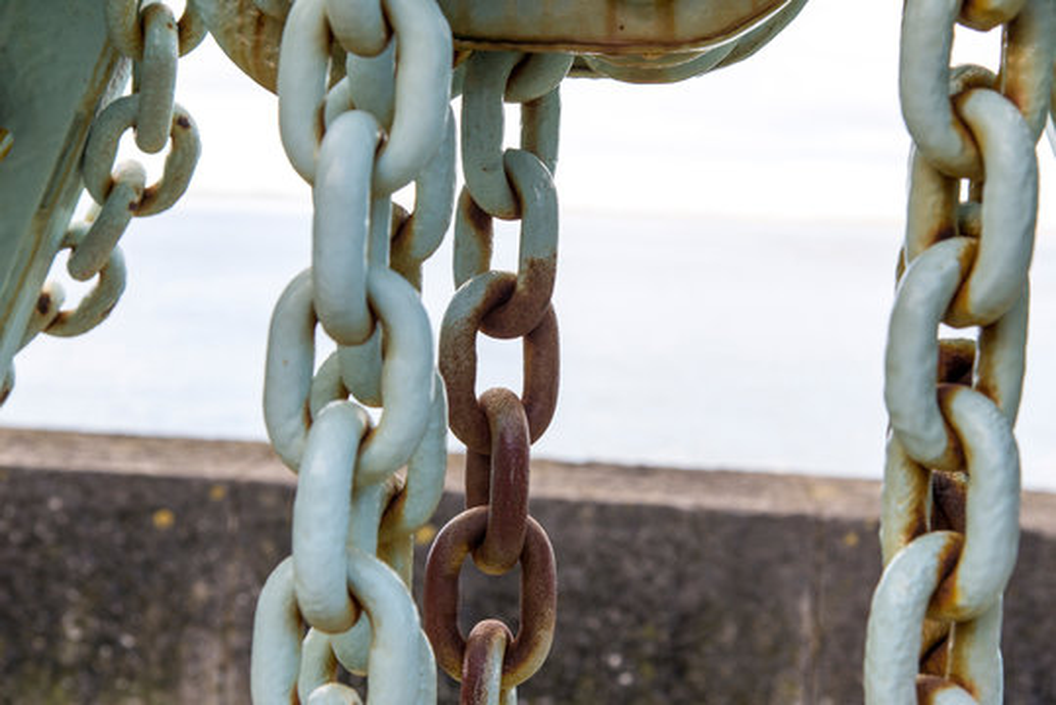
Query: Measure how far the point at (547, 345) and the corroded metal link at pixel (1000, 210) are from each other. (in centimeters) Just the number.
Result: 37
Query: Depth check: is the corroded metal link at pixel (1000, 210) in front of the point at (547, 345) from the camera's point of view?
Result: Yes
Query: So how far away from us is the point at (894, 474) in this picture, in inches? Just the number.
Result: 36
